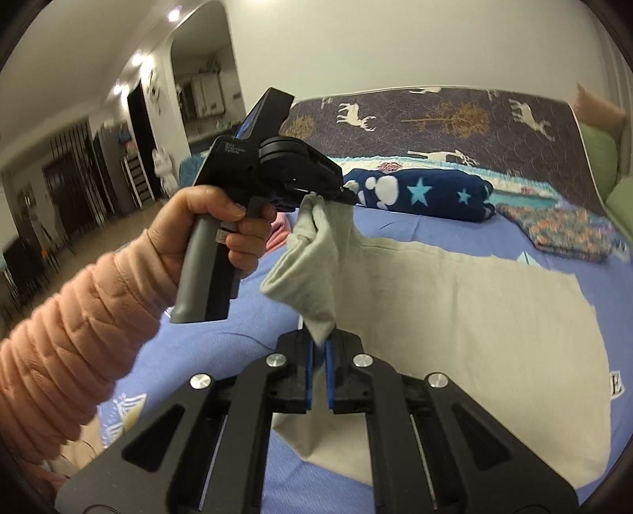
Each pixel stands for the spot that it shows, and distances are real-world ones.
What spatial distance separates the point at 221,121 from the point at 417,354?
13.771 ft

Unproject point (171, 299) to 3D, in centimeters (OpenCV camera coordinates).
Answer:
(-10.9, 3.6, 15.5)

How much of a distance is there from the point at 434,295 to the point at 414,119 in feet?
3.55

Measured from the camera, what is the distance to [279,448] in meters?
0.14

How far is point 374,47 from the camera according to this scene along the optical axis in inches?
40.23

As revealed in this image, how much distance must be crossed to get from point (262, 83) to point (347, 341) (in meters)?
1.99

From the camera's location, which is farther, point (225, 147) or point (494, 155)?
point (494, 155)

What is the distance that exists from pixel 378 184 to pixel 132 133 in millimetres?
4366

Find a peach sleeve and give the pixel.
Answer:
(79, 328)

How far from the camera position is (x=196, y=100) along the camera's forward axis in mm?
2932

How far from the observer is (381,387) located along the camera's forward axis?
6.6 centimetres

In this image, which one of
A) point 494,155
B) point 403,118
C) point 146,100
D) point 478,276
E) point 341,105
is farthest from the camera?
point 146,100

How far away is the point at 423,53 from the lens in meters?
0.91

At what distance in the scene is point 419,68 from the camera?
969 millimetres

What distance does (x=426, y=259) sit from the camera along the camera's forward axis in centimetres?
30.2

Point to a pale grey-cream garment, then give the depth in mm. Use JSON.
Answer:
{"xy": [455, 316], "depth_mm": 215}

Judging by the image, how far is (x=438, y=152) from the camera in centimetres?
86.4

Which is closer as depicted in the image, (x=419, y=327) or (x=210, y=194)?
(x=210, y=194)

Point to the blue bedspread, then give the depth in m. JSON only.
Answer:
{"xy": [190, 356], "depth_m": 0.244}

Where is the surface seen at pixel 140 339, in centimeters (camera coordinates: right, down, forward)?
(-14.4, 7.2, 14.9)
